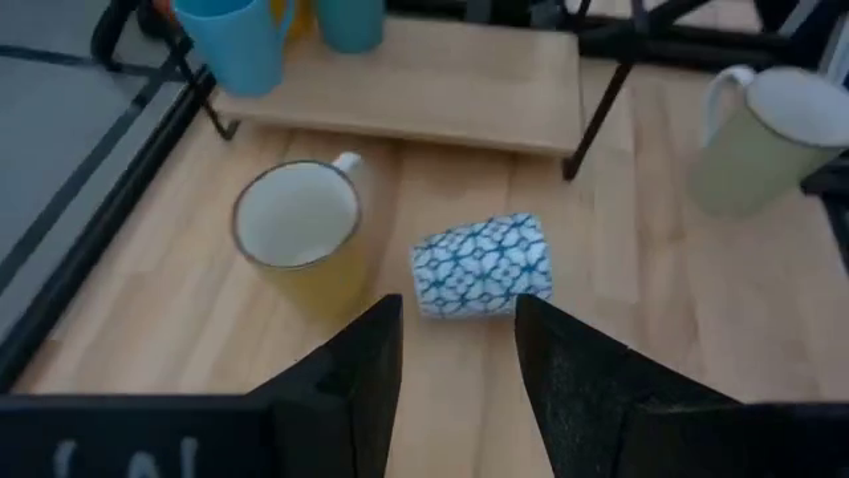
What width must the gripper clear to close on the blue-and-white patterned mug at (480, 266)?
4.2 in
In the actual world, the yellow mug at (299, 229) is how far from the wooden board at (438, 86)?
10.3 in
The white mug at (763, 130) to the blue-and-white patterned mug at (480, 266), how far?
10.7 in
